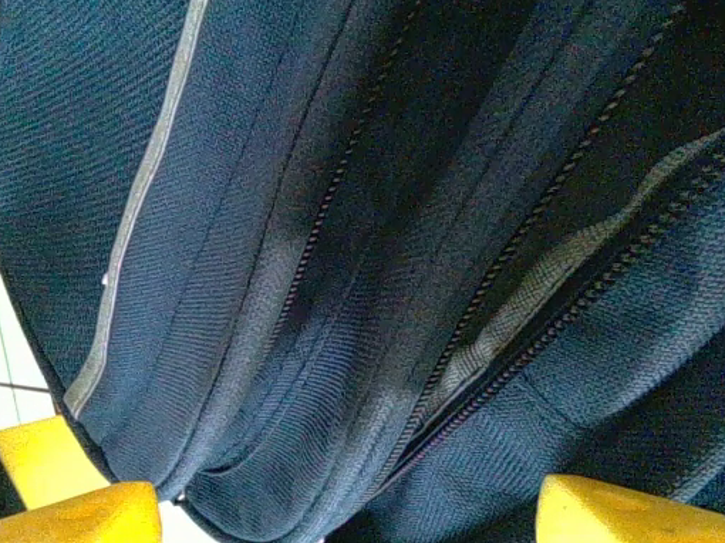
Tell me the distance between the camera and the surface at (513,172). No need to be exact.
About 9 cm
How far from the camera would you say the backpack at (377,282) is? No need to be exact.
About 11 cm
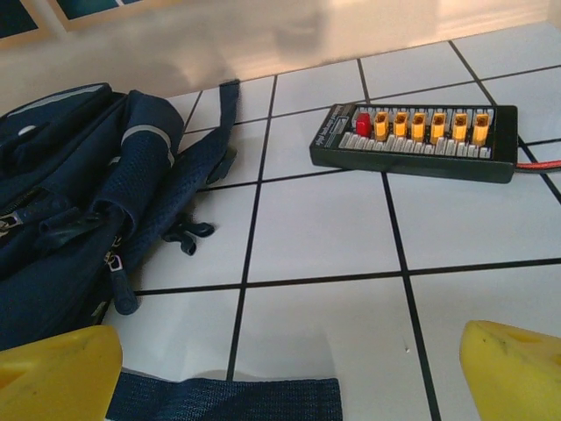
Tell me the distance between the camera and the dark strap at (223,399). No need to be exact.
About 17 cm
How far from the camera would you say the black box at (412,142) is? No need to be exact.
About 26 cm
